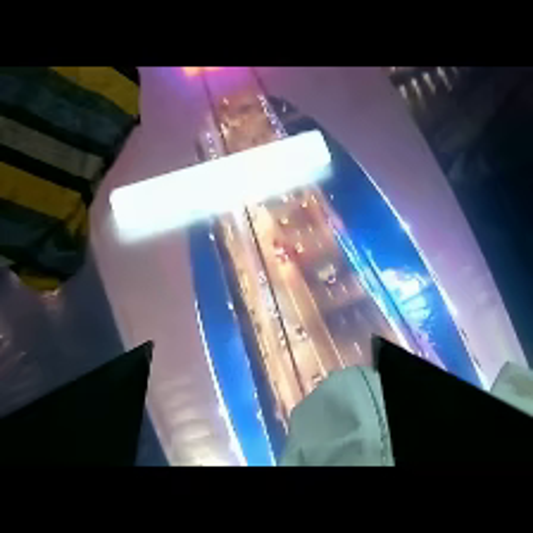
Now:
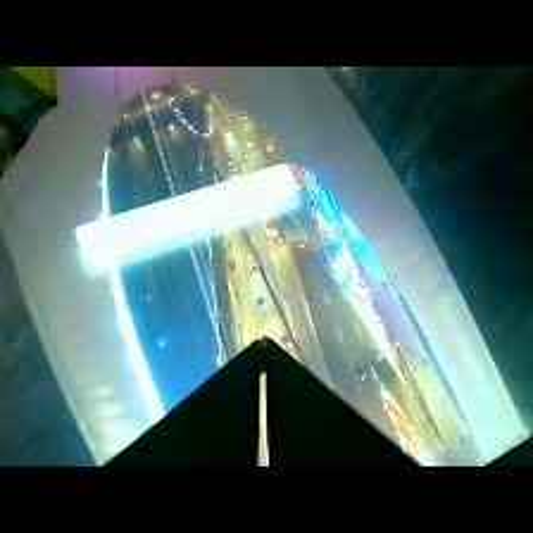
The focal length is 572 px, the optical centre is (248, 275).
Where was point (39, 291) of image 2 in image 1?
[130, 318]
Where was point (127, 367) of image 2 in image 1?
[207, 392]
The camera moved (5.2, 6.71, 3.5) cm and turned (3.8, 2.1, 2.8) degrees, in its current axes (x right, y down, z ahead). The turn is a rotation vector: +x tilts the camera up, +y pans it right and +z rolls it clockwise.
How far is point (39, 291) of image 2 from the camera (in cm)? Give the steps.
Same point in image 1: (130, 318)
Lens distortion: small
With the camera's turn undone = (130, 318) rotated by (-3.8, -2.1, -2.8) degrees = (110, 363)
Parallax in y = 363 − 291 = 72 px
Pixels from centre = 363 − 275 = 88 px
Depth = (focal length × move down − pixels from centre × move ahead) / parallax = (572 × 6.71 − 88 × 3.5) / 72 = (3838.12 − 308) / 72 = 3530.12 / 72 = 49.0 cm
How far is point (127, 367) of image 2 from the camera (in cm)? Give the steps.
Same point in image 1: (207, 392)
Lens distortion: small
With the camera's turn undone = (207, 392) rotated by (-3.8, -2.1, -2.8) degrees = (192, 435)
Parallax in y = 435 − 367 = 68 px
Pixels from centre = 435 − 275 = 160 px
Depth = (focal length × move down − pixels from centre × move ahead) / parallax = (572 × 6.71 − 160 × 3.5) / 68 = (3838.12 − 560) / 68 = 3278.12 / 68 = 48.2 cm
